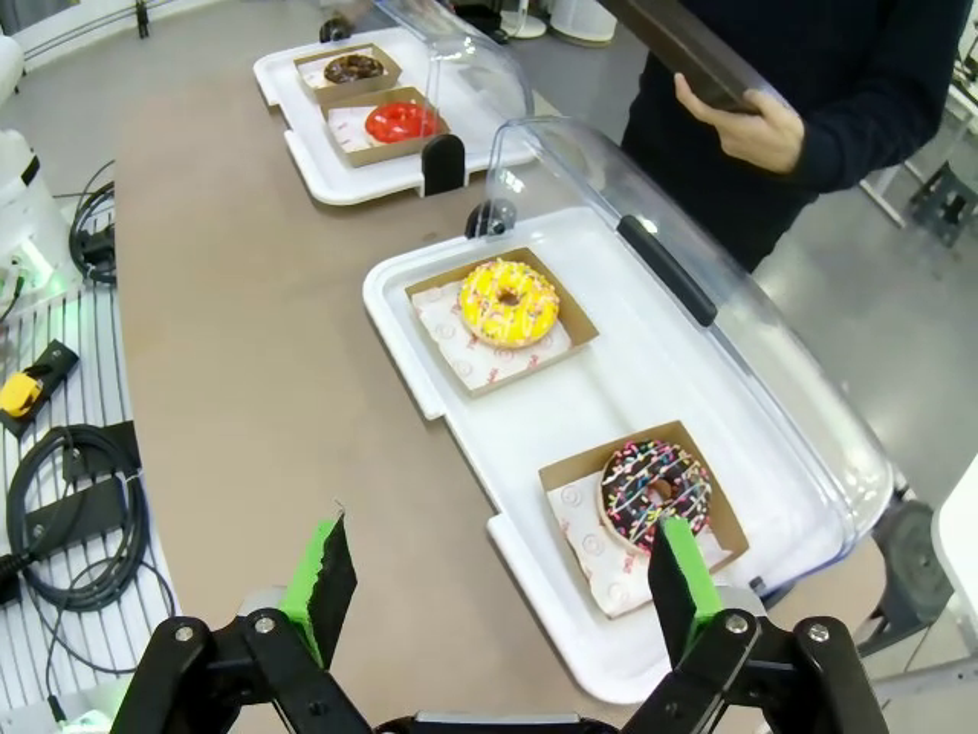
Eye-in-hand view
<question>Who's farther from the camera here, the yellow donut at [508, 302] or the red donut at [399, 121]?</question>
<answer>The red donut, I'd say.</answer>
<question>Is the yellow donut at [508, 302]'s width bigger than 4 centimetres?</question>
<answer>Yes.</answer>
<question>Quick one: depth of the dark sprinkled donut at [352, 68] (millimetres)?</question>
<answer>Looks like 741 millimetres.</answer>
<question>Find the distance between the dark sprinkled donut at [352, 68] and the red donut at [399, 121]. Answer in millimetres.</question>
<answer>Straight line: 187 millimetres.</answer>
